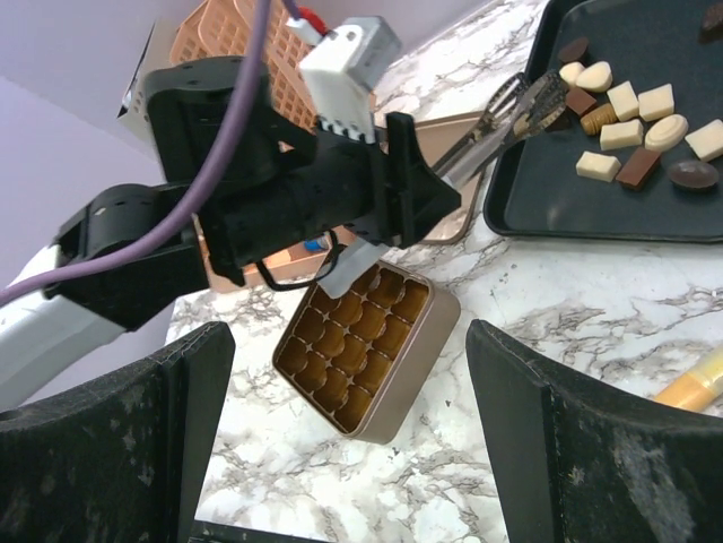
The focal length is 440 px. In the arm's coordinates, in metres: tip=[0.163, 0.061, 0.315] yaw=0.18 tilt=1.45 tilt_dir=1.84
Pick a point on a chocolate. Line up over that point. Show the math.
Chocolate: pixel (644, 163)
Going straight down, the gripper lands at: (600, 452)
Offset right in the image ≈ 0.108 m
Offset up in the image ≈ 0.231 m
Image right, in the arm's axes = (cos(yaw), sin(yaw)) = (cos(0.18), sin(0.18)) = (0.984, 0.179)
Image up, in the arm's axes = (-sin(yaw), cos(yaw)) = (-0.179, 0.984)
Move = offset right · image right + offset up · image up = 0.108 · (0.984, 0.179) + 0.231 · (-0.179, 0.984) = (0.065, 0.247) m
Goal = tip + move = (0.163, 0.061) + (0.065, 0.247) = (0.228, 0.308) m
Distance to move = √(0.065² + 0.247²) = 0.255 m
Lined up to begin with (within 0.02 m)? 0.255 ≥ 0.02, so no
